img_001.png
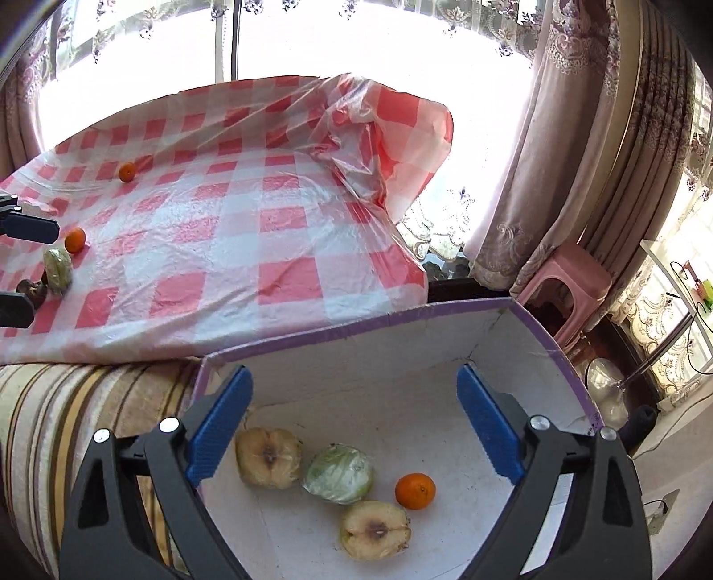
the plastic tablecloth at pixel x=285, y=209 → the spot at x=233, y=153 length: 30.7 cm
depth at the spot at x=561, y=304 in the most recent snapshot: 112.9 cm
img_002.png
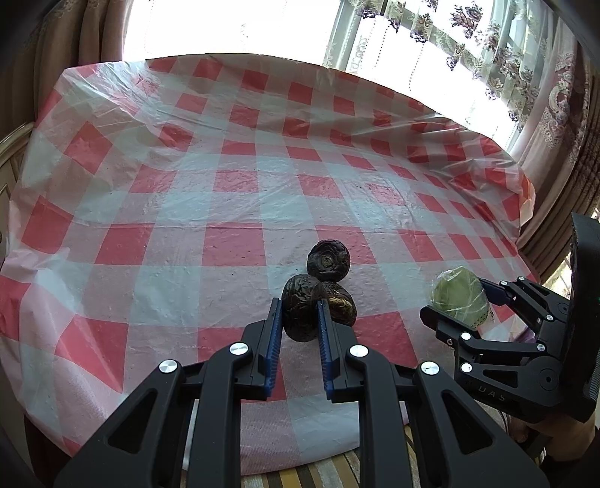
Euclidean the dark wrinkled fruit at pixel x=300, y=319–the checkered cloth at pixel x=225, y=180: 22.3 cm
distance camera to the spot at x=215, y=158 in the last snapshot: 31.2 cm
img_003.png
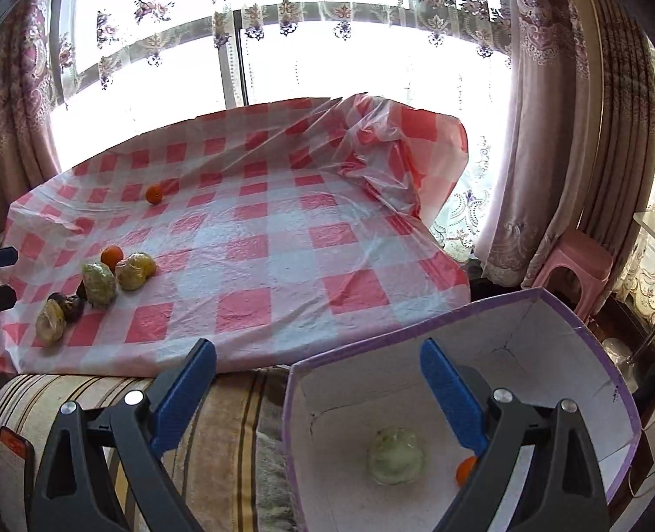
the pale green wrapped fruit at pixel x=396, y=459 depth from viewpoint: 19.3 cm
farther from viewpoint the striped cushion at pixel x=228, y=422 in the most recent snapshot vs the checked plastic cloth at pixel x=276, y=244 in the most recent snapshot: the checked plastic cloth
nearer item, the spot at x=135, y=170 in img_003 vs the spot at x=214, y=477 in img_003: the spot at x=214, y=477 in img_003
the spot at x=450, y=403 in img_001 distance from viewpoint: 28.9 cm
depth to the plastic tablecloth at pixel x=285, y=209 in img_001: 33.5 cm
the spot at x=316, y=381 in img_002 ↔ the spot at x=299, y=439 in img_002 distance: 4.3 cm
